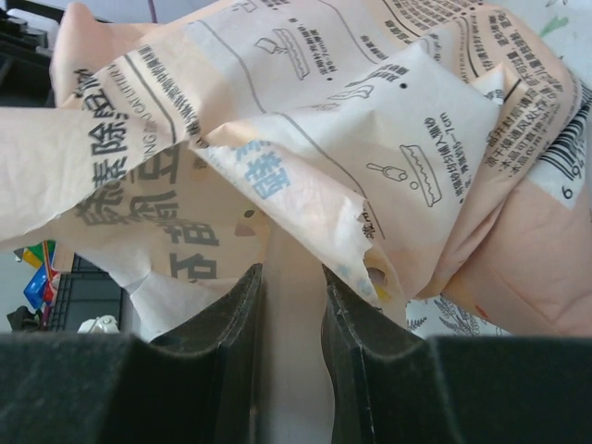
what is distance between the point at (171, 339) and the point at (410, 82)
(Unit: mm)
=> 113 mm
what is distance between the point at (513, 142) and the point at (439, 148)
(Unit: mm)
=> 38 mm
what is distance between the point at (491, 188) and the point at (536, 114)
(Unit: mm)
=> 33 mm
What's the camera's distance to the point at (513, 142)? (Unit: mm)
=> 143 mm
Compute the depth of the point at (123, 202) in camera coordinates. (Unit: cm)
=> 13.1 cm
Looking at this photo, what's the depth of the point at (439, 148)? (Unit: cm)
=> 12.9 cm
